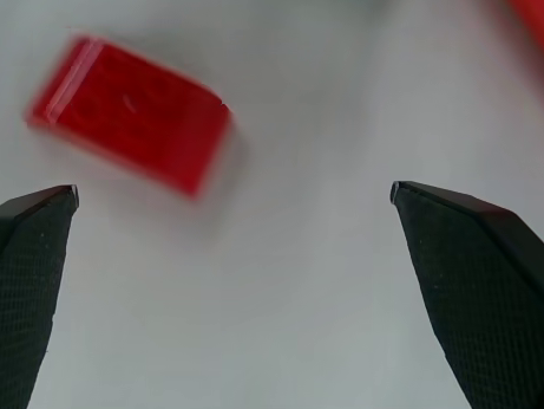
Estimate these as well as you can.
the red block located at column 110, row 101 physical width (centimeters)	3
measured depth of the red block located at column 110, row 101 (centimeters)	15
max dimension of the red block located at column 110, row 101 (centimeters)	6
